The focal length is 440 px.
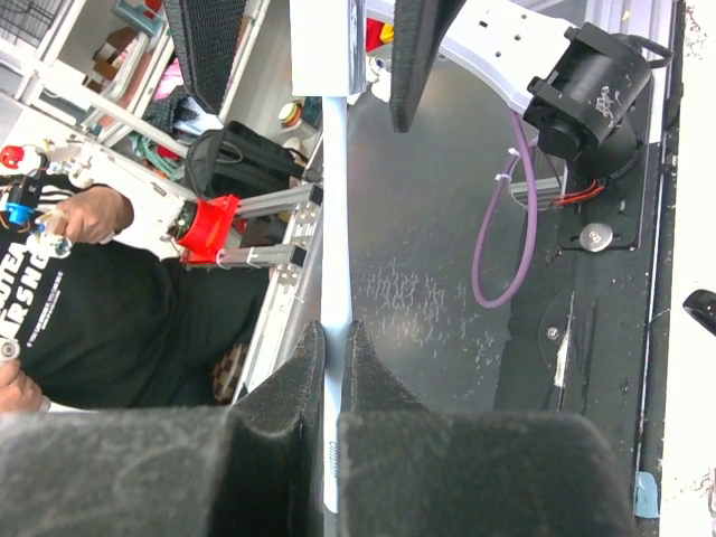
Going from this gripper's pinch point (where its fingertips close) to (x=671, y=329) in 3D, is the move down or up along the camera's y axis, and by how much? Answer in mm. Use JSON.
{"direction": "down", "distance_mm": 28}

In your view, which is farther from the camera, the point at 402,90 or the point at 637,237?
the point at 637,237

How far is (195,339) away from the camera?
1.050 meters

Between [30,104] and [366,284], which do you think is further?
[30,104]

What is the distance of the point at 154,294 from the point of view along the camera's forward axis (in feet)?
3.381

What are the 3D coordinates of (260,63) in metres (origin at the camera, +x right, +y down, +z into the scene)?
(-0.632, -1.300, 2.716)

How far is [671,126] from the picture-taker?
413mm

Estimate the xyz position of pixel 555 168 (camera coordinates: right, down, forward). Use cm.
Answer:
(21.1, -11.2, 47.4)

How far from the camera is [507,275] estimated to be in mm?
473

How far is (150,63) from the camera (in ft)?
6.127

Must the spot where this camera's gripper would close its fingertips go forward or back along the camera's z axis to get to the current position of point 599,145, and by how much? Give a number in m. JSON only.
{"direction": "forward", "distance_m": 0.204}

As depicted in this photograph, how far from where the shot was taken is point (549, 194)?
0.470 meters

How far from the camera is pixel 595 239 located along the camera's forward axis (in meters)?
0.417

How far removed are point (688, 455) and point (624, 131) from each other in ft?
0.892

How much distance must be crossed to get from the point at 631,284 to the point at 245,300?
0.887 meters

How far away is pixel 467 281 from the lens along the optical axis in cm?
50.7

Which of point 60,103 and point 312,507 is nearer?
point 312,507

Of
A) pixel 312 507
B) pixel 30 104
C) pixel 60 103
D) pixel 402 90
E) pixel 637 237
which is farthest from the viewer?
pixel 60 103

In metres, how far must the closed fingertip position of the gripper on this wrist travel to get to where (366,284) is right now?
0.475

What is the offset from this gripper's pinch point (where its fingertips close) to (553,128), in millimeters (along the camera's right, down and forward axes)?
(162, -137, 206)

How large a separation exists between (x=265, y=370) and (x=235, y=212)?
414mm

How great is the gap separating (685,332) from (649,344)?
0.027 meters

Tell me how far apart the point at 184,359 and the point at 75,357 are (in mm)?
221

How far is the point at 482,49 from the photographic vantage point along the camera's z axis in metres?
0.353

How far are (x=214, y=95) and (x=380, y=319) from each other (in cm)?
47.6

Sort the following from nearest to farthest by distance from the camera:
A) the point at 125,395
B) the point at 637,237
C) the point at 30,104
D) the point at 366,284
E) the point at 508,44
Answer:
the point at 508,44
the point at 637,237
the point at 366,284
the point at 125,395
the point at 30,104

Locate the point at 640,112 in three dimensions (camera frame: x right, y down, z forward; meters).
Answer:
(0.278, -0.159, 0.432)
